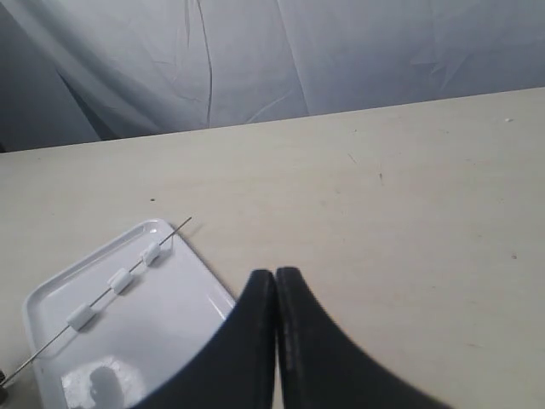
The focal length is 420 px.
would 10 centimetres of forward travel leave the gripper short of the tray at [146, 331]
yes
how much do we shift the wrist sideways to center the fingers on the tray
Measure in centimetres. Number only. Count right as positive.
-13
